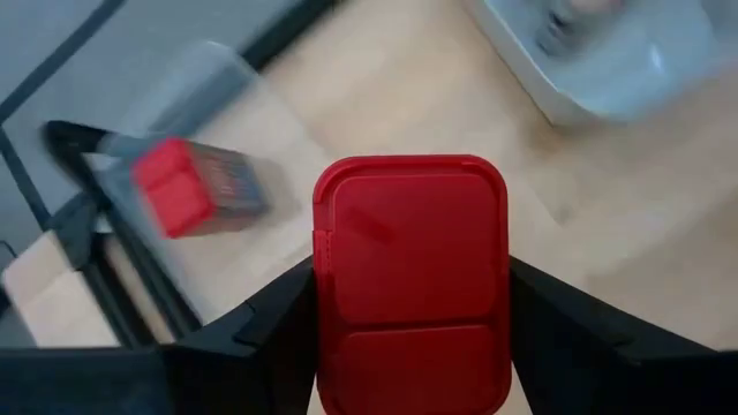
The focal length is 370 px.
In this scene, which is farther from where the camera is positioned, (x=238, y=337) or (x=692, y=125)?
(x=692, y=125)

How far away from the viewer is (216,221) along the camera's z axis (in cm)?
28.0

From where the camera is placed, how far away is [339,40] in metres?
0.319

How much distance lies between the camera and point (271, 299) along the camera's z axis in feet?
0.250

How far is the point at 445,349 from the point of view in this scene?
3.40 inches

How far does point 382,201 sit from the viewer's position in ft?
0.282

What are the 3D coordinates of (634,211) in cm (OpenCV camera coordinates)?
(19.2, 0.0, 27.1)

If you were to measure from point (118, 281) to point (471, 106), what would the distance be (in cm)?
36.9

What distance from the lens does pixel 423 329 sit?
0.086 meters

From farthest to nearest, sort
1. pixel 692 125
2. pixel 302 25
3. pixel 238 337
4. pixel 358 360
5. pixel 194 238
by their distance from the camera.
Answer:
pixel 194 238 > pixel 302 25 > pixel 692 125 > pixel 358 360 > pixel 238 337

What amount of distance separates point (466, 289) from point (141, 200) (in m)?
0.376

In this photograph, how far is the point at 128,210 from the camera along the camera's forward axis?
1.169ft

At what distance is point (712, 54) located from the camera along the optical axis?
0.847 ft

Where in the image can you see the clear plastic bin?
(219, 127)

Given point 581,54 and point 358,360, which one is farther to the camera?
point 581,54

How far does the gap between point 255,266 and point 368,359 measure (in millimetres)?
275

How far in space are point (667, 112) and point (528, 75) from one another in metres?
0.106

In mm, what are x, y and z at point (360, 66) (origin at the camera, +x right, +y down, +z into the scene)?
(-10, -122, 315)
